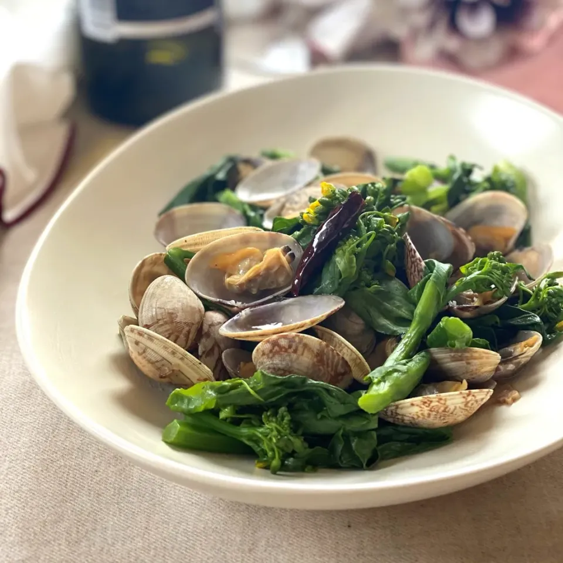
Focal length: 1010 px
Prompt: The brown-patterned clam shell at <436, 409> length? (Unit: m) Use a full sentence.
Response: The maximum extent of the brown-patterned clam shell at <436, 409> is roughly 0.032 meters.

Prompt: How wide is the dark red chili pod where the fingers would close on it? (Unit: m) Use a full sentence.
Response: The dark red chili pod is roughly 0.008 meters across.

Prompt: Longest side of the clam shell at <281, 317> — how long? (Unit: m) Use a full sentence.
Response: The span of the clam shell at <281, 317> along its longest direction is 0.041 meters.

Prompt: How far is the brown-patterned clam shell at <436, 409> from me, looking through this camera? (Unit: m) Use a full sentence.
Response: The brown-patterned clam shell at <436, 409> appears at a camera distance of 0.295 meters.

